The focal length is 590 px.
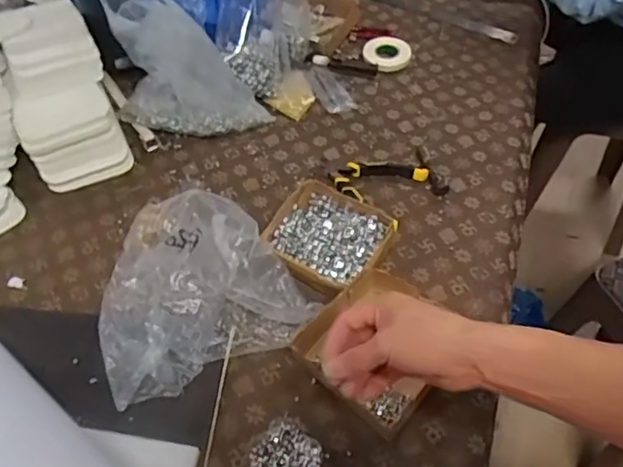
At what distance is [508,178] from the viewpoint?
0.832 m

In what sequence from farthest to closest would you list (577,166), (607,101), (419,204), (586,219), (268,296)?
1. (577,166)
2. (586,219)
3. (607,101)
4. (419,204)
5. (268,296)

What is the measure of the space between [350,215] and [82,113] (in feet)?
1.307

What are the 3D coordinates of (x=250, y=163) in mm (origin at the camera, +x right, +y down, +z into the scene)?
(-88, -101, 854)

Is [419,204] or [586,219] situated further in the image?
[586,219]

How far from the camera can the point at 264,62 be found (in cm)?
91.2

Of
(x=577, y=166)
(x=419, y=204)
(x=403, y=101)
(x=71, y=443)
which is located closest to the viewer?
(x=71, y=443)

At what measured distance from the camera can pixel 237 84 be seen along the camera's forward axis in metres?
0.851

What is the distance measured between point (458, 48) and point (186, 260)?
62.8 cm

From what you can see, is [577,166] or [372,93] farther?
[577,166]

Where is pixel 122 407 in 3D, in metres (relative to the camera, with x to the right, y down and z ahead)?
(-0.194, 0.179, 0.610)

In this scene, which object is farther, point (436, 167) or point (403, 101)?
point (403, 101)

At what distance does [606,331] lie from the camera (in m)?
1.085

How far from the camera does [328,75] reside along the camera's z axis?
3.164ft

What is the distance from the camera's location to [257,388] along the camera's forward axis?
25.58 inches

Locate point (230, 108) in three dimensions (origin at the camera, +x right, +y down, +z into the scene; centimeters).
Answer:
(-11.8, -18.1, 86.2)

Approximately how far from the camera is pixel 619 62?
1.225 metres

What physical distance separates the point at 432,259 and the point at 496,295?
3.53 inches

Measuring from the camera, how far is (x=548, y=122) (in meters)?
1.328

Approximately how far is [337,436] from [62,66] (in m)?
0.630

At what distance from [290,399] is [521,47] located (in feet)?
2.421

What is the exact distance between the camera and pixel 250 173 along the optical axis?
84.4 cm

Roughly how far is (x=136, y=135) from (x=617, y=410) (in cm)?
71.9
